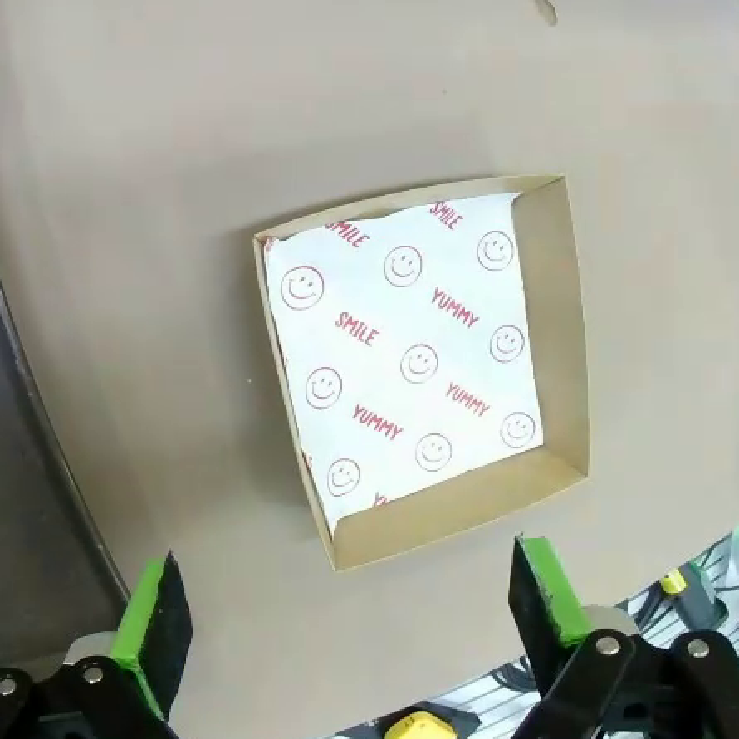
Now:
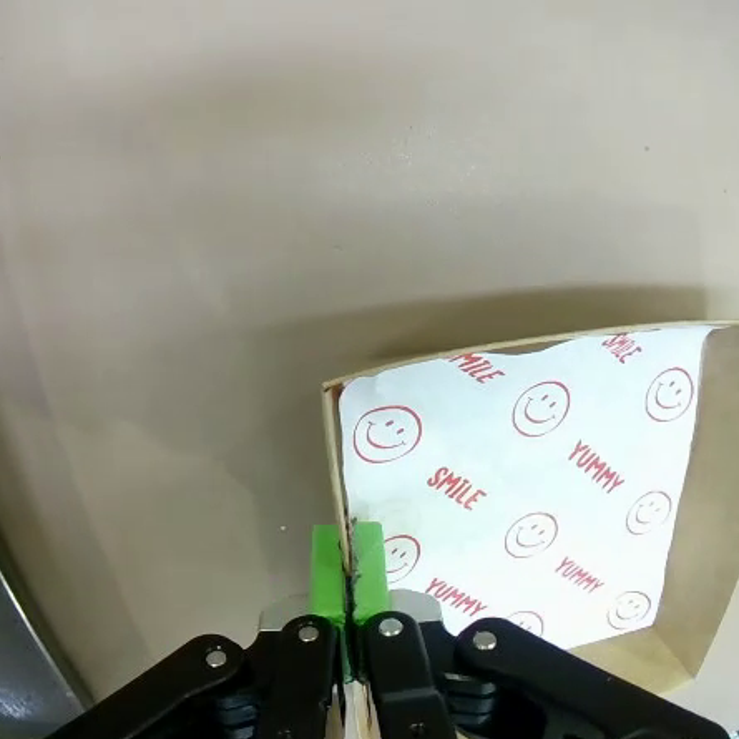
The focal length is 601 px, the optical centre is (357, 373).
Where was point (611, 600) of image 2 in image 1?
[501, 421]
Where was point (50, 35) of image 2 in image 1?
[65, 59]
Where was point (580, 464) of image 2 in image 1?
[441, 305]
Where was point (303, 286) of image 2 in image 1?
[241, 201]
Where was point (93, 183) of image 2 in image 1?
[101, 150]
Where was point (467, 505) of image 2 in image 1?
[367, 342]
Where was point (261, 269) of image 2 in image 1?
[214, 194]
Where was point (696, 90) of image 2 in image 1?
[474, 52]
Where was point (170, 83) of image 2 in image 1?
[147, 85]
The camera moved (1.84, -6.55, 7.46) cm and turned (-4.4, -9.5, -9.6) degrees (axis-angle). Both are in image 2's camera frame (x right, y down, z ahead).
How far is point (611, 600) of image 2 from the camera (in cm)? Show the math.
Match in image 1: (501, 421)
Lens distortion: too large to triangulate
Estimated depth ≈ 19.4 cm
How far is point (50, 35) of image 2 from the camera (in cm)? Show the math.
Match in image 1: (65, 59)
Lens distortion: too large to triangulate
Estimated depth ≈ 11.8 cm
